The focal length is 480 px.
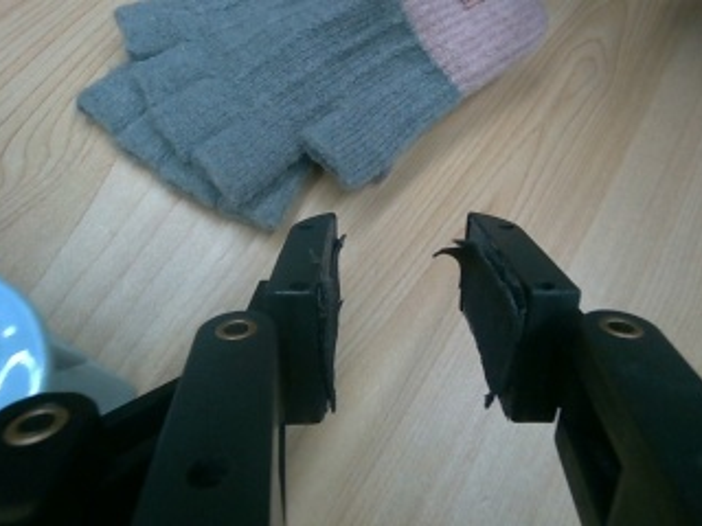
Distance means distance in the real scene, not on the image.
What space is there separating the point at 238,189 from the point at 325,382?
0.345 feet

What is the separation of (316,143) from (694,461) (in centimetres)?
15.5

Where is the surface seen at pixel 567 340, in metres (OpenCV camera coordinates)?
(0.036, 0.013, 0.078)

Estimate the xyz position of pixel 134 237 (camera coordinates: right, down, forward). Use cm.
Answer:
(-7.7, -0.9, 17.3)

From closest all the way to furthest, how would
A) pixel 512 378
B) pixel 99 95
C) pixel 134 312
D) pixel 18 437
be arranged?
pixel 18 437 < pixel 512 378 < pixel 134 312 < pixel 99 95

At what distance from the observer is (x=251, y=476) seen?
0.051 meters

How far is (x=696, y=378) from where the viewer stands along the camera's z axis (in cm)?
6.2

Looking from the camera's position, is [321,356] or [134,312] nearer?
[321,356]

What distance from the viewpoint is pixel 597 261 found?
18.8 cm

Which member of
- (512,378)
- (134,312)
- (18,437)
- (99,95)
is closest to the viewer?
(18,437)

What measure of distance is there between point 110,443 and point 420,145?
0.543ft

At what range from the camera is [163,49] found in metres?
0.195

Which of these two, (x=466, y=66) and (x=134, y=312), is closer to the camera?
(x=134, y=312)

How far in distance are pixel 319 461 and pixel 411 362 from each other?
4.5 centimetres

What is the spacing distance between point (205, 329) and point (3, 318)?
34mm

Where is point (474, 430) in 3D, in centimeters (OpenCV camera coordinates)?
(4.2, 5.7, 16.0)

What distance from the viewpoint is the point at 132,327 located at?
0.162 metres

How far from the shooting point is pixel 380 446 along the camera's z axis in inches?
6.14

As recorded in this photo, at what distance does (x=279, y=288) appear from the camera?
83 mm

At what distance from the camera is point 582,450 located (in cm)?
7.0

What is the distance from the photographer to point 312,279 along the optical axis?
0.085 m

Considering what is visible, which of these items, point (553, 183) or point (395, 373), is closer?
point (395, 373)
